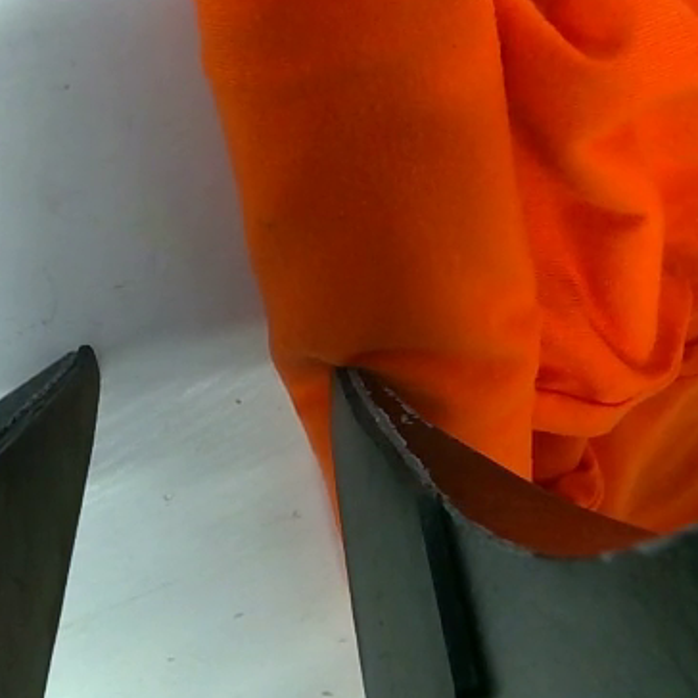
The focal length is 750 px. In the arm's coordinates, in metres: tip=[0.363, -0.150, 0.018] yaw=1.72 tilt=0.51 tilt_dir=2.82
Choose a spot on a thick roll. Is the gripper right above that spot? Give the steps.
Thick roll: at (388, 142)
Spot straight below the gripper: (203, 351)
Error right in the picture ~ 0.027 m
Error up in the picture ~ 0.049 m
Picture right, in the arm's axes = (cos(yaw), sin(yaw)) = (cos(1.72), sin(1.72)) = (-0.149, 0.989)
Picture up, in the arm's axes = (-sin(yaw), cos(yaw)) = (-0.989, -0.149)
Move = error right * picture right + error up * picture up = 0.027 * (-0.149, 0.989) + 0.049 * (-0.989, -0.149) = (-0.052, 0.019) m
Target = tip + move = (0.363, -0.150) + (-0.052, 0.019) = (0.311, -0.131) m
Length of the move = sqrt((-0.052)**2 + 0.019**2) = 0.055 m
Lined up (within 0.02 m)? 0.055 >= 0.02, so no
